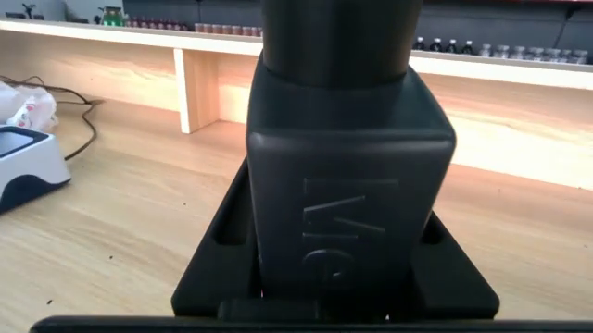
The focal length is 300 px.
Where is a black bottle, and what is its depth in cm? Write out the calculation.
Pixel: (350, 134)
Opposite edges: (247, 150), (453, 150)
Size in pixels = 453 - 247 = 206 px
Actual size ≈ 3.7 cm
Distance = focal length · actual size / size in pixels = 300 · 3.7 / 206 = 5.4 cm
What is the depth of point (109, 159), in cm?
47.4
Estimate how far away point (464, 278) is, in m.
0.07
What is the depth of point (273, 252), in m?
0.07
